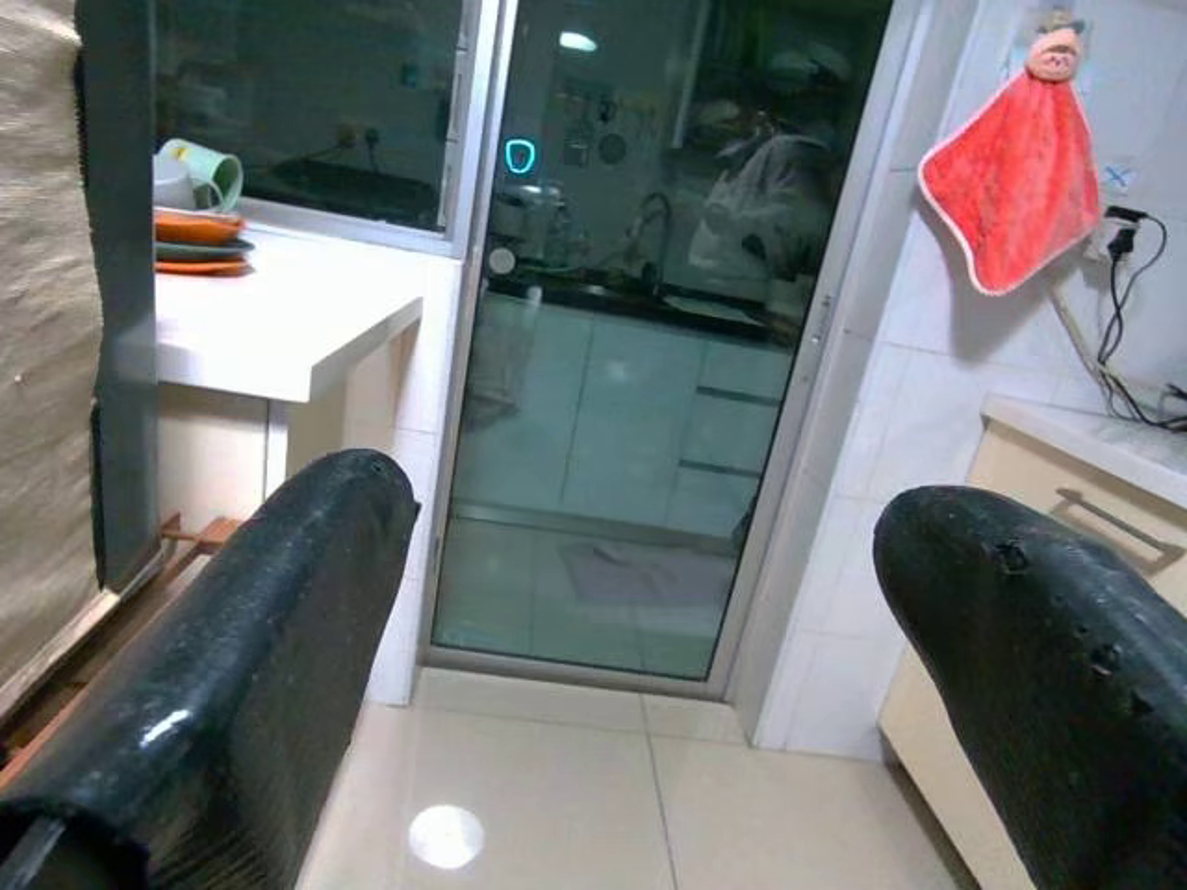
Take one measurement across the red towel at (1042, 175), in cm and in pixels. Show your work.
Actual span ≈ 22.8 cm
Opposite edges: (978, 113), (1094, 225)
Apparent span = √((1094 - 978)² + (225 - 113)²) = 161 px
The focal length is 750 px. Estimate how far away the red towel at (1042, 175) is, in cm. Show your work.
Distance = focal length · actual span / apparent span = 750 · 22.8 / 161 = 106.2 cm
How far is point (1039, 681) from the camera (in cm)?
7.1
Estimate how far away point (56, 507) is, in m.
0.41
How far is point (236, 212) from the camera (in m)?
1.08
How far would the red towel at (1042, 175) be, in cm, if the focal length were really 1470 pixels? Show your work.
Distance = focal length · actual span / apparent span = 1470 · 22.8 / 161 = 208.2 cm
